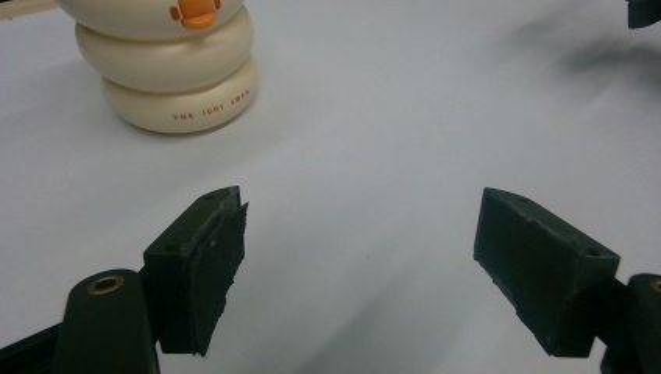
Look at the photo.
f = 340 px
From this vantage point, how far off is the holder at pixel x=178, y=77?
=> 18.7 cm.
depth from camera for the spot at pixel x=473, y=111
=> 27.2 cm.
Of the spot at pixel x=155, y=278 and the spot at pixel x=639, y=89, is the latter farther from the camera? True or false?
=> True.
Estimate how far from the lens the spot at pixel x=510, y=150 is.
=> 24.5 cm.
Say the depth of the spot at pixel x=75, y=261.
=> 16.4 cm.
